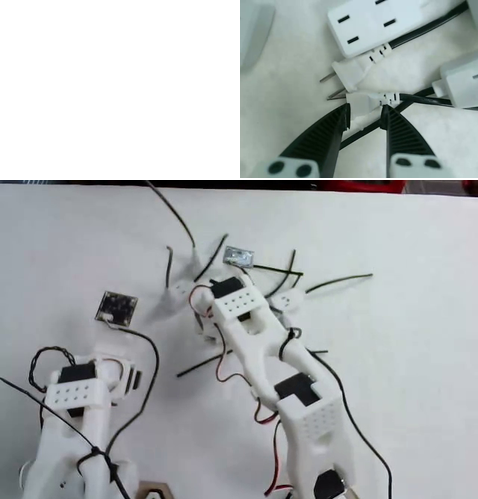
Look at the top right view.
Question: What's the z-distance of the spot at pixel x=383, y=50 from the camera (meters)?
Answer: approx. 0.124 meters

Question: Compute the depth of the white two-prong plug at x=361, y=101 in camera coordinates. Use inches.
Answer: approx. 5.5 inches

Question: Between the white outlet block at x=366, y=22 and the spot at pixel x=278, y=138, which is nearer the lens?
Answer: the white outlet block at x=366, y=22

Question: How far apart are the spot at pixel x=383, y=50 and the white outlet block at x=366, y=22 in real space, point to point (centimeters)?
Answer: approx. 2.3 centimeters

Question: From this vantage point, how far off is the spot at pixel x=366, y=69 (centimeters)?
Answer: approx. 13.0 centimeters

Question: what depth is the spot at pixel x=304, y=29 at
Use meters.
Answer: approx. 0.125 meters

